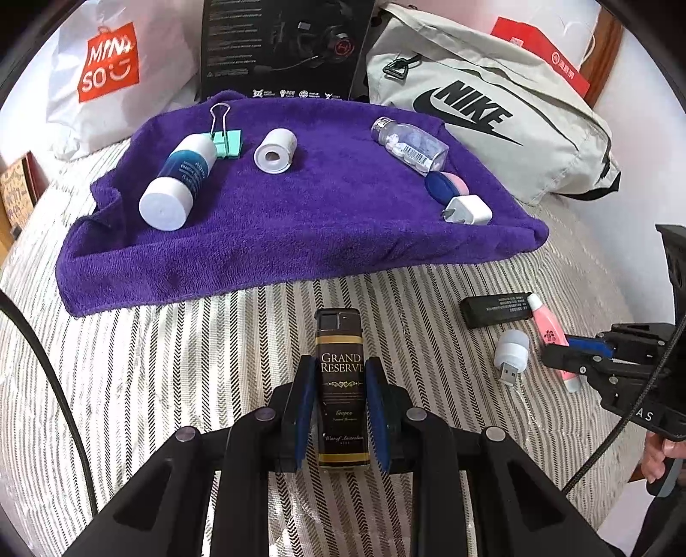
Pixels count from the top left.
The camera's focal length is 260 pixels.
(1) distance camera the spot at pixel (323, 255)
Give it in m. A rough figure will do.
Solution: The camera is 0.13 meters from the spot at pixel (323, 255).
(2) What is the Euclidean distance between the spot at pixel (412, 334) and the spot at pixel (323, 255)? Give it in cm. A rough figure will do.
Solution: Approximately 7 centimeters.
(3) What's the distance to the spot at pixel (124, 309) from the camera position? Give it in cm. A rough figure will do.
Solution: It's about 12 centimeters away.
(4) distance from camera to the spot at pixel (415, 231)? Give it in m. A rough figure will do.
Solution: That's 0.14 meters.
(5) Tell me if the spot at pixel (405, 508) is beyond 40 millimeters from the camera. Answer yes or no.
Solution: yes
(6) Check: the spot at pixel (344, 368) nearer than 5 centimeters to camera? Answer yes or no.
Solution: no
